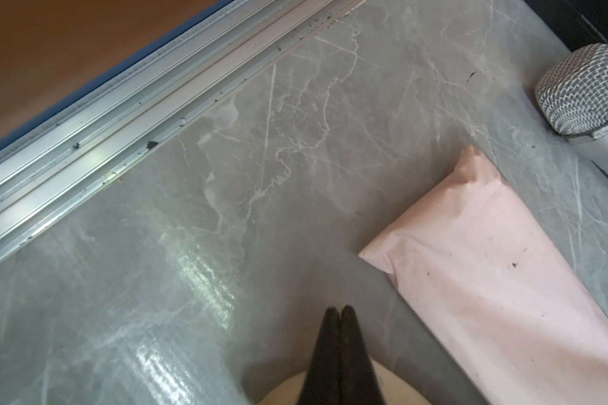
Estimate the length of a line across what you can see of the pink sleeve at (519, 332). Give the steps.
Physical size ≈ 7.7 cm
Opposite edges: (469, 377), (579, 280)
Apparent size = sqrt((579 - 469)^2 + (377 - 280)^2) = 147 px
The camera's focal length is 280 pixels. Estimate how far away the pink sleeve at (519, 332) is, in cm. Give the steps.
Depth = focal length * physical size / apparent size = 280 * 7.7 / 147 = 14.7 cm
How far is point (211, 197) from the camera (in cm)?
14.2
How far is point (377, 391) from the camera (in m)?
0.062
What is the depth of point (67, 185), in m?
0.147
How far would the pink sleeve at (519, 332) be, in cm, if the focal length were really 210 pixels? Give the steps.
Depth = focal length * physical size / apparent size = 210 * 7.7 / 147 = 11.0 cm
